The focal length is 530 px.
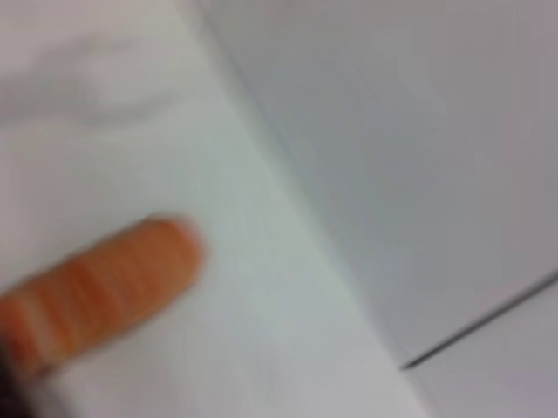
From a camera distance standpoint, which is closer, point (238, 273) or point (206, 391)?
point (206, 391)

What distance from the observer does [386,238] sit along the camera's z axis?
44.0cm

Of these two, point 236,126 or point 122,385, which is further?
point 236,126

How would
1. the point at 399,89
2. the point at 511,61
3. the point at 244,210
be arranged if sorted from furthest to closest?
the point at 244,210 > the point at 399,89 > the point at 511,61

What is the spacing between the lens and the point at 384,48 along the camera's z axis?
0.401 meters

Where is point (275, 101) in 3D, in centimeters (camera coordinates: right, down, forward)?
(-0.9, -10.4, 50.3)

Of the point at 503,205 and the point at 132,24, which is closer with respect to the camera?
the point at 503,205

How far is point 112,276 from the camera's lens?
1.180ft

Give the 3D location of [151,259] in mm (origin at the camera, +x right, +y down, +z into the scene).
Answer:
(-96, 36, 380)

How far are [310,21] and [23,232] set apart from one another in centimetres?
28.1

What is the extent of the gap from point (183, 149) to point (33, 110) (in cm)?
12.5

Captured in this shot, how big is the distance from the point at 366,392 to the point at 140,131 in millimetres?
293

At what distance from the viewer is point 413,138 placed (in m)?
0.399

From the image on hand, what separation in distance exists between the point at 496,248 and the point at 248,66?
0.291 m

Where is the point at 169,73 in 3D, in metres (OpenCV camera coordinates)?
(-0.115, -0.137, 0.530)

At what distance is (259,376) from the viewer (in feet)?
1.270

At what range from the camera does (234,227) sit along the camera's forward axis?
1.499 ft

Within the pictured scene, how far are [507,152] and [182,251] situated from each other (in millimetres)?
241

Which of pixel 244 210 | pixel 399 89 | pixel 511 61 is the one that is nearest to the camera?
pixel 511 61

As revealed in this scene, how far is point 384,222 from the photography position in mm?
438

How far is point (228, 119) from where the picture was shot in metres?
0.531

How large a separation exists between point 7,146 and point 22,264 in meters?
0.103

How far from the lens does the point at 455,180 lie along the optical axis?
382mm
